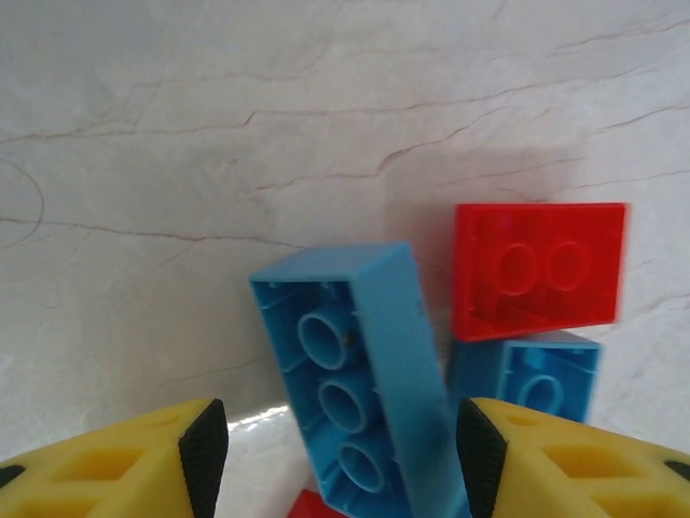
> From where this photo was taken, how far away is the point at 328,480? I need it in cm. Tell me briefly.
About 10.5 cm from the camera.
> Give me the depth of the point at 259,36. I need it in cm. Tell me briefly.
Somewhere near 9.6 cm.
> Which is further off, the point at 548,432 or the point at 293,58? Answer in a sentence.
The point at 293,58 is further away.
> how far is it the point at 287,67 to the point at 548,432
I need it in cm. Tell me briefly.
roughly 9.3 cm
